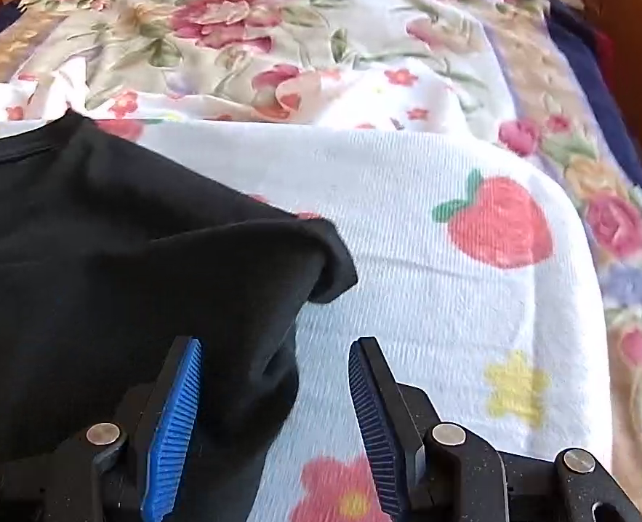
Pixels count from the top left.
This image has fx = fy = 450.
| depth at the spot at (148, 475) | 7 centimetres |
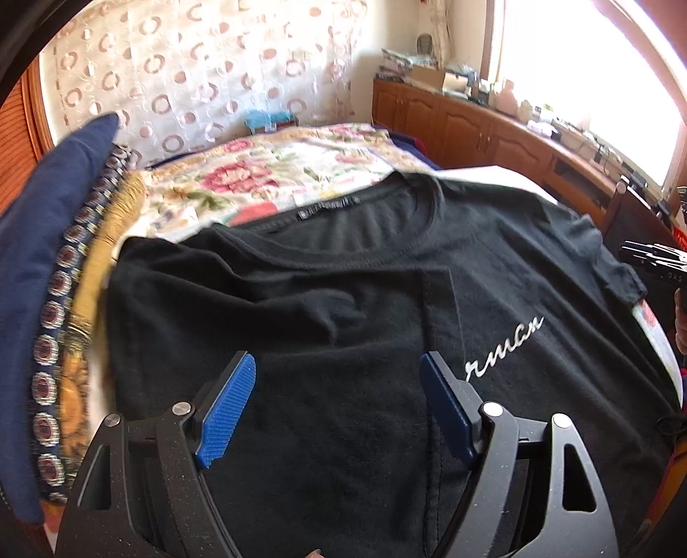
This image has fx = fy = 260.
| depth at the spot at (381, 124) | 179 centimetres |
